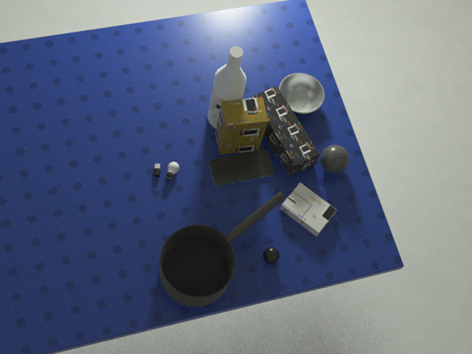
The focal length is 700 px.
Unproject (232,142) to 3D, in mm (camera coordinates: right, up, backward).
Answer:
(-8, 84, -1735)

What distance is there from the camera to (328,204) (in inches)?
68.40

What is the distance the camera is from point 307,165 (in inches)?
69.94

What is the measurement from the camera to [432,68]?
3.05 metres

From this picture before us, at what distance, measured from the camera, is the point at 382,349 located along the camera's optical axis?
2526 millimetres

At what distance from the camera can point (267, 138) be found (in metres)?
1.81

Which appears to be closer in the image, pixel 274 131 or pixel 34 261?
pixel 34 261

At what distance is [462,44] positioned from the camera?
10.258ft

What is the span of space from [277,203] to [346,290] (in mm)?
1085

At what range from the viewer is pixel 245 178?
1761 millimetres

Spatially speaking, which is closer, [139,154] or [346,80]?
[139,154]

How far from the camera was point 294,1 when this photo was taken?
2012 millimetres

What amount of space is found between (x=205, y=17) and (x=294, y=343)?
3.945 ft

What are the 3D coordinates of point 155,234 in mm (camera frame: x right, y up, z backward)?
(-191, -138, -1681)

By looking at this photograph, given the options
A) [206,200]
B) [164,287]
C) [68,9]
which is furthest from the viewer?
[68,9]

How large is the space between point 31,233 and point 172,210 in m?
0.33

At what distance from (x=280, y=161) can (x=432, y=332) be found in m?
1.16

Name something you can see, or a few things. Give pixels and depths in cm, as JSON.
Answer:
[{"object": "bottle", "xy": [227, 84], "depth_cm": 163.3}, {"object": "box", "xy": [287, 133], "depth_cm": 175.7}]
